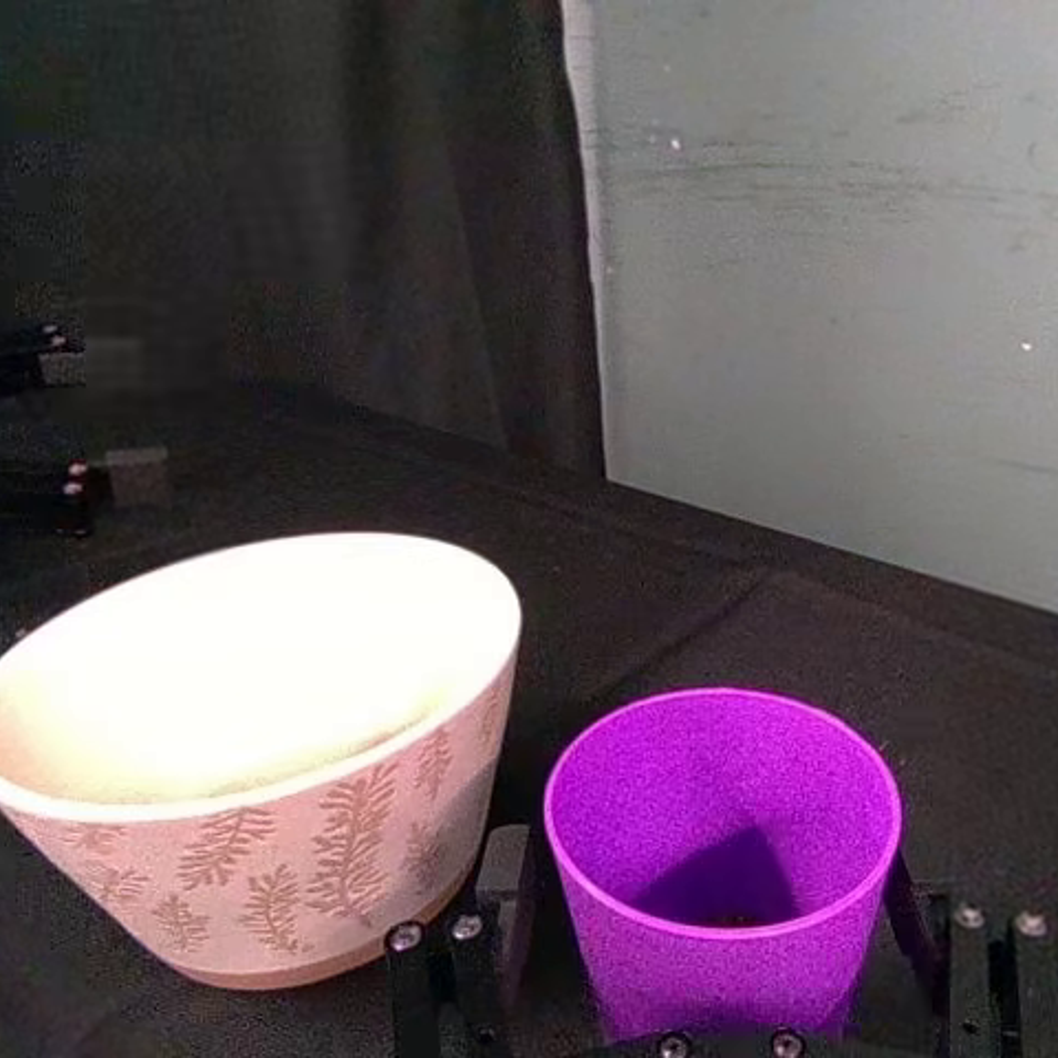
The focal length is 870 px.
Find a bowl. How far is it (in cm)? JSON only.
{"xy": [245, 743], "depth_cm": 28.0}
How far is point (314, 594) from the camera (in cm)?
28.4
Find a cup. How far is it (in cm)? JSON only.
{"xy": [726, 821], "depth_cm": 16.3}
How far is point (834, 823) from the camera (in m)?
0.151
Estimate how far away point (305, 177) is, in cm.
75.1
